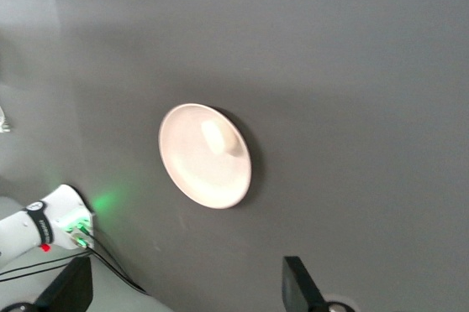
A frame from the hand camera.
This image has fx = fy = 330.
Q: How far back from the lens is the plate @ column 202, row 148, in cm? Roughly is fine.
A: ~59 cm.
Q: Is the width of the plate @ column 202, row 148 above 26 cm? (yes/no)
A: No.
